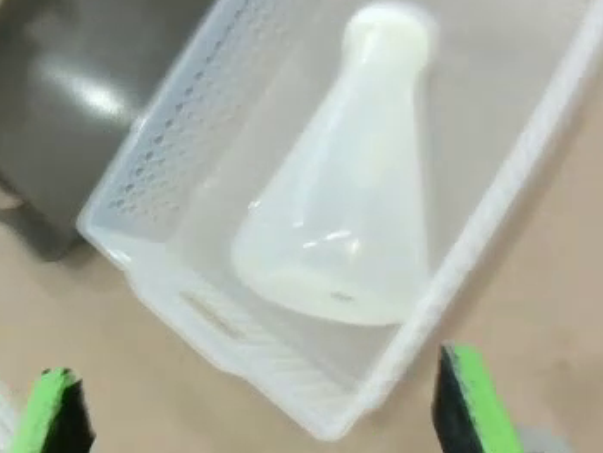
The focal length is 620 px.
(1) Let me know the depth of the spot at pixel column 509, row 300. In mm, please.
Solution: Estimated at 334 millimetres.
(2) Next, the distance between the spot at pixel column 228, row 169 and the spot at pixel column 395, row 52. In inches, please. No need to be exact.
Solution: approx 6 inches
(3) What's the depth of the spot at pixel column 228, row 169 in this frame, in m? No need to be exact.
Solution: 0.43 metres.
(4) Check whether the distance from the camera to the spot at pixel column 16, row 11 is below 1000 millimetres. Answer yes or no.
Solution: yes
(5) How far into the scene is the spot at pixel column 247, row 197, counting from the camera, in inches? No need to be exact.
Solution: 16 inches, roughly.
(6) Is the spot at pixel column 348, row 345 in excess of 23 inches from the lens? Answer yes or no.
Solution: no
